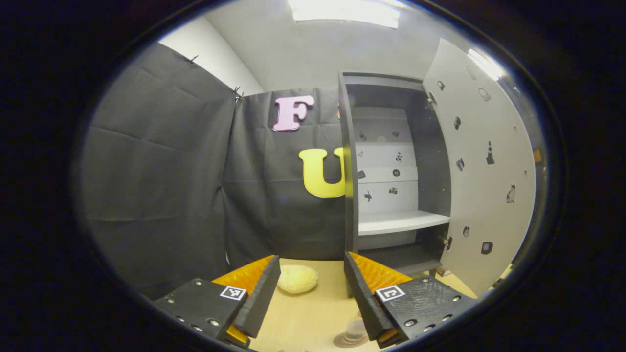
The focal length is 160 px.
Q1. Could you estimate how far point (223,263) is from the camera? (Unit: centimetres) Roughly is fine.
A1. Point (223,263) sits about 76 centimetres away.

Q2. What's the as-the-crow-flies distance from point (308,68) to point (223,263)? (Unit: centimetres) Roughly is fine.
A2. Looks like 290 centimetres.

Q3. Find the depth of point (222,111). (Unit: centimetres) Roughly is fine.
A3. Roughly 94 centimetres.

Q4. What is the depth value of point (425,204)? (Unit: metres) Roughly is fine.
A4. 0.59 metres or so.

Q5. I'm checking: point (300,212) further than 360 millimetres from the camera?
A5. Yes.

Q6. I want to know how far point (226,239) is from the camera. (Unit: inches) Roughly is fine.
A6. Roughly 34 inches.

